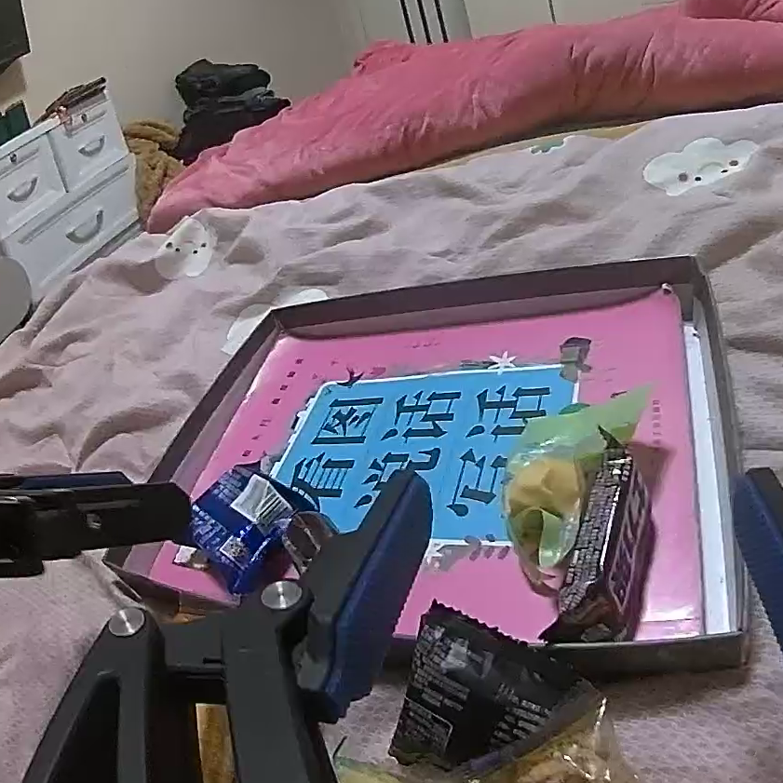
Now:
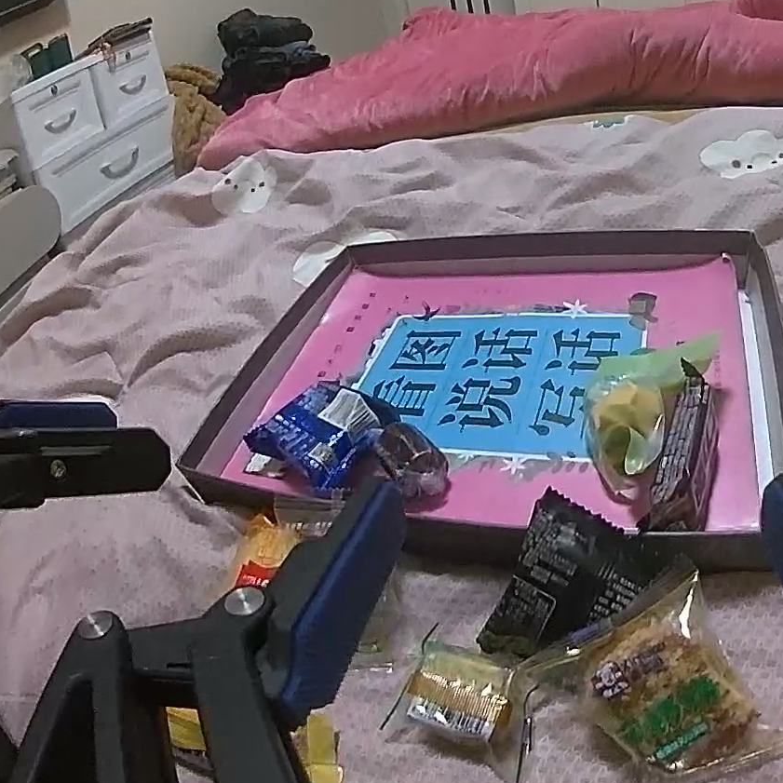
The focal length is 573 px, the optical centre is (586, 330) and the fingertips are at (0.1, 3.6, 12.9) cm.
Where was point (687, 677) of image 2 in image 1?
out of view
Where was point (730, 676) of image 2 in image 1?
out of view
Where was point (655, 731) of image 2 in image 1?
out of view
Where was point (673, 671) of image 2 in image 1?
out of view
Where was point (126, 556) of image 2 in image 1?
[70, 651]
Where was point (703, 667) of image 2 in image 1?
out of view
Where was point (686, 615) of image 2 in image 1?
[594, 747]
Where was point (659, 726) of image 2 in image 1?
out of view
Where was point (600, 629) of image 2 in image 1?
[500, 758]
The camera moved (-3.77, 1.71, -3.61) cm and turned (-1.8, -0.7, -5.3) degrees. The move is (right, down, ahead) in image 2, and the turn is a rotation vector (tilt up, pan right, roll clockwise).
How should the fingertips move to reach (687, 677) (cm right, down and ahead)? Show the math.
Match in image 1: out of view, so can't triangulate
Depth ~ 14.5 cm
Right of the camera ~ 3.0 cm
Down from the camera ~ 10.3 cm
Offset = (right, down, depth) - fingertips = (3.0, 10.3, 14.5) - (0.1, 3.6, 12.9) = (2.9, 6.7, 1.6) cm
Would closing now pinch that exact spot? no
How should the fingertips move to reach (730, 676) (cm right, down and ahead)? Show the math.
Match in image 1: out of view, so can't triangulate
Depth ~ 15.0 cm
Right of the camera ~ 4.5 cm
Down from the camera ~ 10.7 cm
Offset = (right, down, depth) - fingertips = (4.5, 10.7, 15.0) - (0.1, 3.6, 12.9) = (4.4, 7.1, 2.1) cm
Would closing now pinch that exact spot? no
